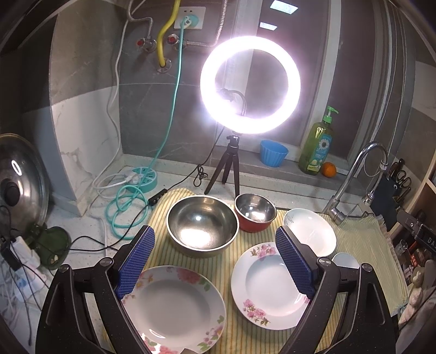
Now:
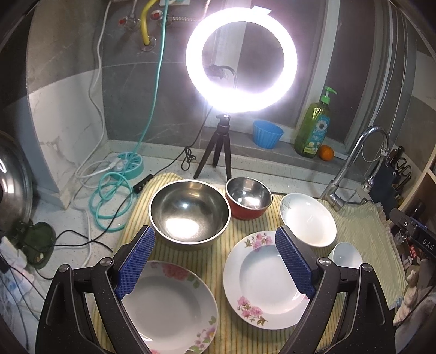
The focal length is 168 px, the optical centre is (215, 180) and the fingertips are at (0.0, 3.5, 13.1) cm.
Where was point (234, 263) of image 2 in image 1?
[241, 270]
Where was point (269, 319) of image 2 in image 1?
[272, 320]
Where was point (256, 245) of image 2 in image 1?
[261, 255]
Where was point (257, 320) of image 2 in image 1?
[261, 321]
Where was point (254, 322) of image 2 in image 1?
[258, 322]
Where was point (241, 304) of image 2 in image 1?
[246, 306]
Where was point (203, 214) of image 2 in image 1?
[214, 226]
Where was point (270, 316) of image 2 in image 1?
[273, 317]
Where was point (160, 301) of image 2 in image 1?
[172, 302]
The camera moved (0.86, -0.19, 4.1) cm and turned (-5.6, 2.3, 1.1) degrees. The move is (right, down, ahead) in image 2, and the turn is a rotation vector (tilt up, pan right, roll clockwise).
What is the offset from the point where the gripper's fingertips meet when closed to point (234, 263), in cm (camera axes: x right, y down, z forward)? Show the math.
In image 1: (241, 270)
Lens distortion: too large to triangulate
Estimated depth ≈ 26.8 cm
Right of the camera ≈ 3.4 cm
Down from the camera ≈ 14.6 cm
From the fingertips = (right, down, depth) − fingertips = (3.4, 14.6, 26.8) − (0.0, 3.5, 13.1) = (3.4, 11.1, 13.7) cm
Between the fingers? no
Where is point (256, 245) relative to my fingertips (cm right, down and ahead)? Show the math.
In image 1: (261, 255)
Lens distortion: too large to triangulate
Estimated depth ≈ 30.4 cm
Right of the camera ≈ 8.0 cm
Down from the camera ≈ 12.7 cm
From the fingertips = (right, down, depth) − fingertips = (8.0, 12.7, 30.4) − (0.0, 3.5, 13.1) = (8.0, 9.2, 17.3) cm
Between the fingers? no
